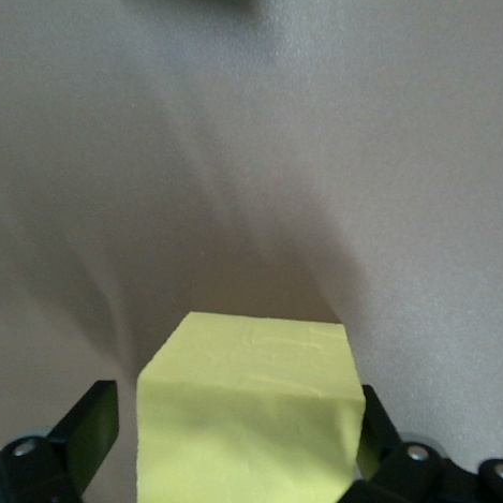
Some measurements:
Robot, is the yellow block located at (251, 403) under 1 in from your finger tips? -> No
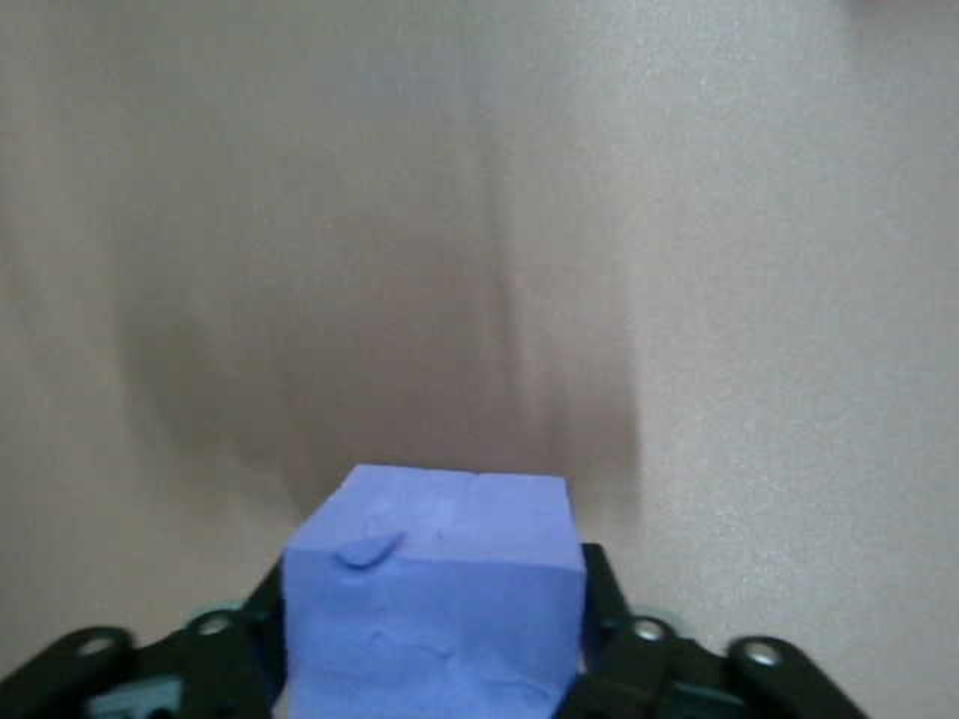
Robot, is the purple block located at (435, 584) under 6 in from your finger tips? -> Yes
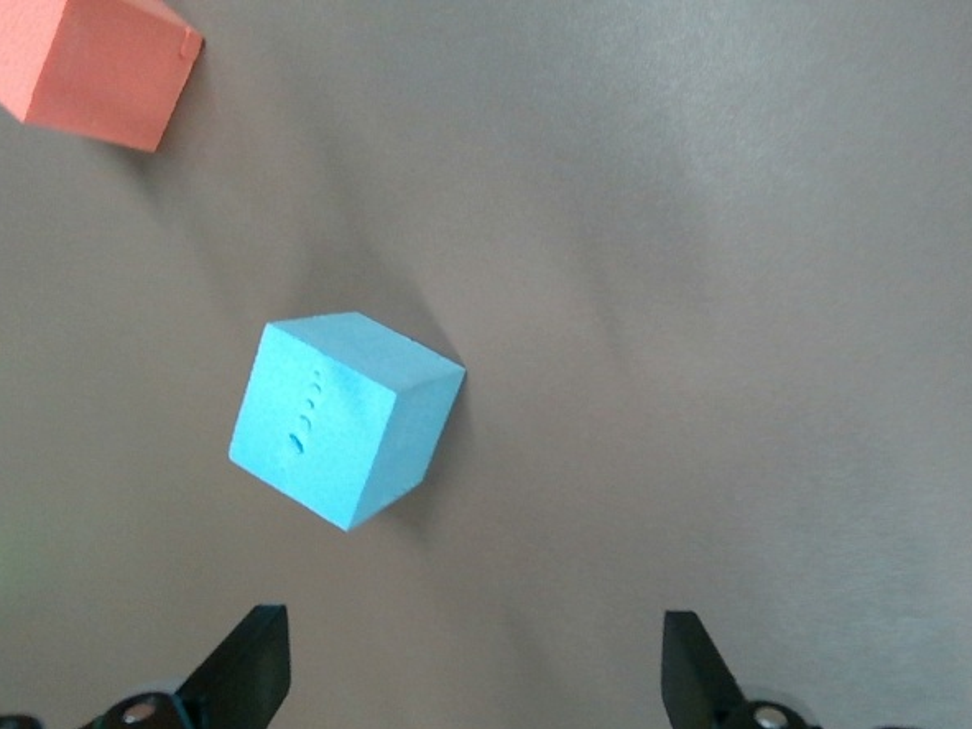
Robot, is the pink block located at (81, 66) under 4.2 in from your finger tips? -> No
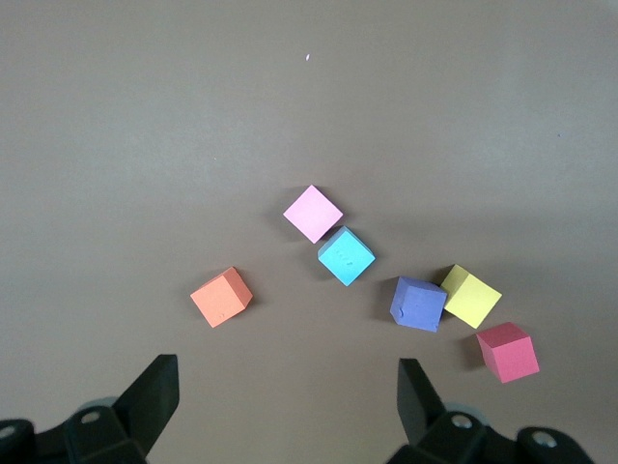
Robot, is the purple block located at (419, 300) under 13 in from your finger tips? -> No
